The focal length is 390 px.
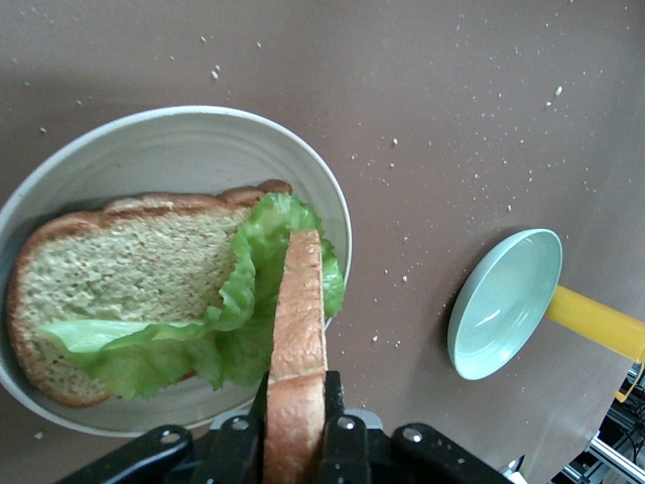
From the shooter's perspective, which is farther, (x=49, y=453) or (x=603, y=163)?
(x=603, y=163)

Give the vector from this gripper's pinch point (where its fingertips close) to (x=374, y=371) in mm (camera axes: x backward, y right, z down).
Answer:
(-231, 59, 65)

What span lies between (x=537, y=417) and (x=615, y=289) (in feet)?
1.008

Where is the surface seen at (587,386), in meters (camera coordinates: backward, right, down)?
(-0.973, 0.657, 0.353)

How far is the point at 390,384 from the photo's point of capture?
0.423 m

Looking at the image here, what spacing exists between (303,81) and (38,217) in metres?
0.155

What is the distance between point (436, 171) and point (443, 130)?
1.34 inches

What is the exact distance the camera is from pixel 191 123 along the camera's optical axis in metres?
0.186

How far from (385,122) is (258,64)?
10.4cm

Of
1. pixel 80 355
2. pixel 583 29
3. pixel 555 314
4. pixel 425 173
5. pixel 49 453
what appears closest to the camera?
pixel 80 355

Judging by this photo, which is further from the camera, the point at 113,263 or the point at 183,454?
the point at 113,263

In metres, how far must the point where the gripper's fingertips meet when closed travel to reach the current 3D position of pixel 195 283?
0.091

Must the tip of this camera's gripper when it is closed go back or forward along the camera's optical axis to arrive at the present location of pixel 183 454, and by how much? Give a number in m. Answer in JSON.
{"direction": "back", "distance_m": 0.057}

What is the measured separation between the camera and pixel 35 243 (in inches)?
6.54

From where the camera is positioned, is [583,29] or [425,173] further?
[583,29]

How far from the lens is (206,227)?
0.209 metres

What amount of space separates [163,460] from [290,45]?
0.680 ft

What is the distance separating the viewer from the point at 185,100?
7.87 inches

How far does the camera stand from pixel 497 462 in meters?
0.770

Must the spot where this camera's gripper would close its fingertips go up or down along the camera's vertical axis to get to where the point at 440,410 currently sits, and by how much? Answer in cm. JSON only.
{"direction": "down", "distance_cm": 16.0}

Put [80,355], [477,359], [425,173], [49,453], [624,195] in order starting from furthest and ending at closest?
[624,195]
[477,359]
[425,173]
[49,453]
[80,355]

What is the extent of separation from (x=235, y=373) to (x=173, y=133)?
0.442 feet

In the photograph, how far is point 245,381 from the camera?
0.741ft

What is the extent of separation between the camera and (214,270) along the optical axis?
221 mm

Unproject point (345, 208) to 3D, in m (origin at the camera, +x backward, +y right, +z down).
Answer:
(-0.251, 0.012, -0.024)

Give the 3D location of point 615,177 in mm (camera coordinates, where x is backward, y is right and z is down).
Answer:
(-555, 415, -98)

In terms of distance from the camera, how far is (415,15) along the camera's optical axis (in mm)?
258
